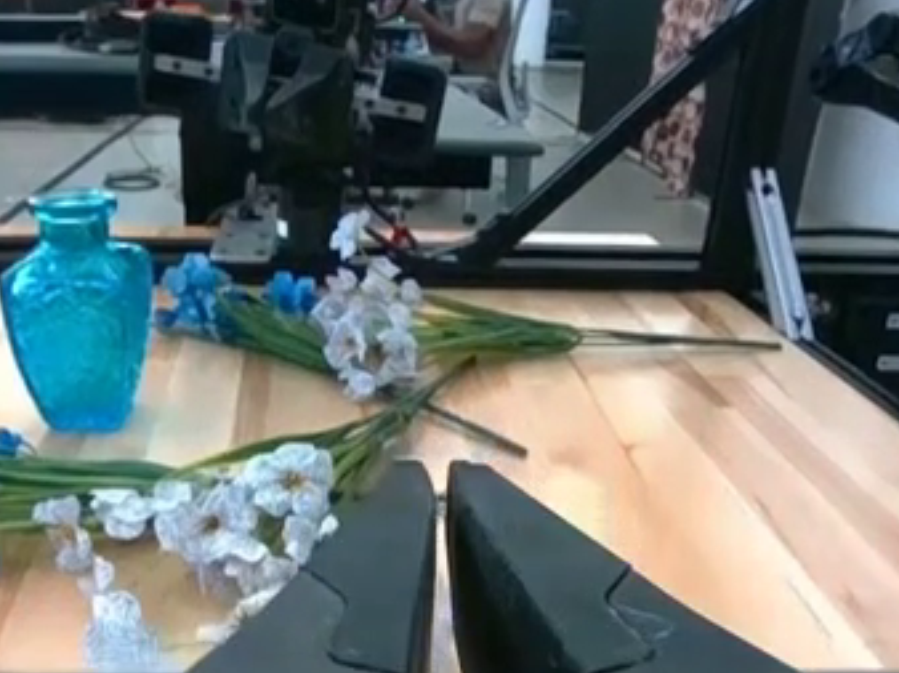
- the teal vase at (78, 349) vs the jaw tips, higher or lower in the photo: Higher
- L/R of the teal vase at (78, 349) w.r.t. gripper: Left
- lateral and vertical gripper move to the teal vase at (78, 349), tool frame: Left 16.1 cm; down 10.2 cm
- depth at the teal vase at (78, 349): 45.6 cm
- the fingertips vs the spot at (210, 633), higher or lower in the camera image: Higher
